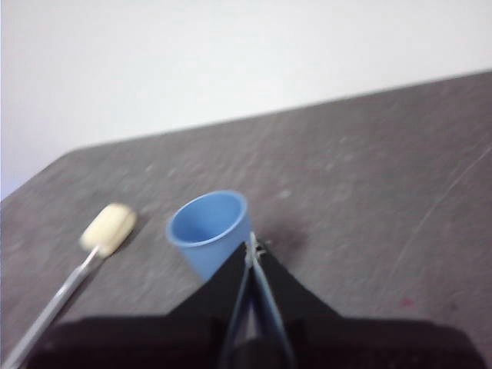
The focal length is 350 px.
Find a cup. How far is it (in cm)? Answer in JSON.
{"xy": [208, 229], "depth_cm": 39.4}
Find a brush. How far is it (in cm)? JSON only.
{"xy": [93, 249], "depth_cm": 52.3}
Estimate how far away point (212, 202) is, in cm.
38.1
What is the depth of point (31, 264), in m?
0.584
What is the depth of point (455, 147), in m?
0.483
